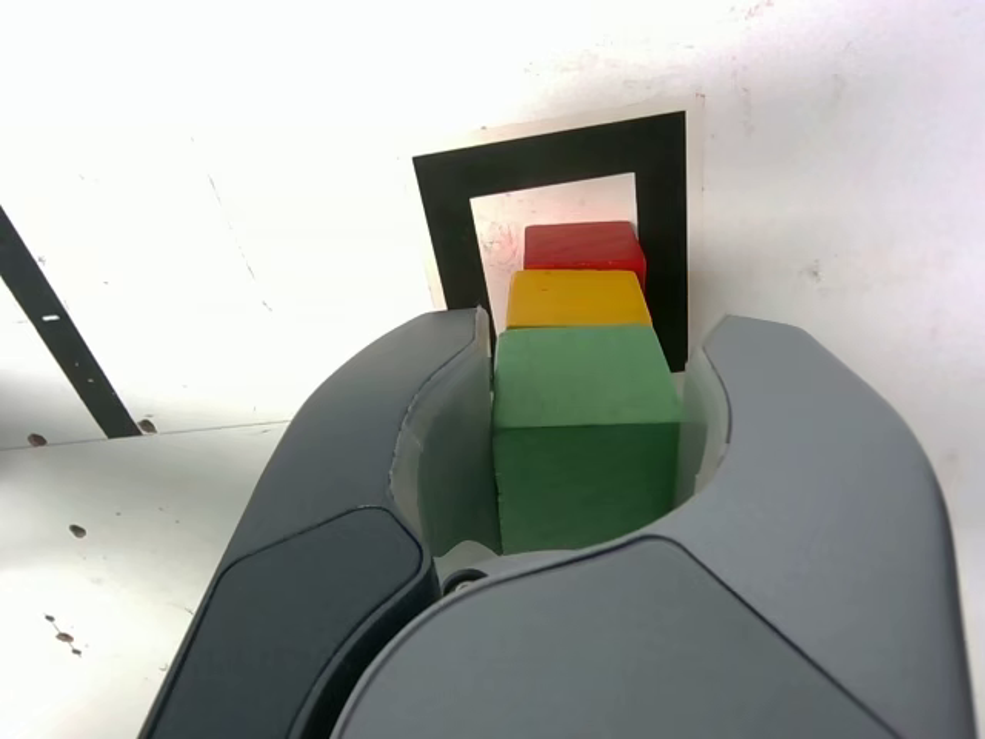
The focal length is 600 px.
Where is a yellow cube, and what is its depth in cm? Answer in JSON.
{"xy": [545, 296], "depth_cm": 17.2}
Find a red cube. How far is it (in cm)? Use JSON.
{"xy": [607, 245], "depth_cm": 20.6}
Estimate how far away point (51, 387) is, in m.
0.29
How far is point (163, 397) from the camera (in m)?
0.29
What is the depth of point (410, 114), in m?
0.21
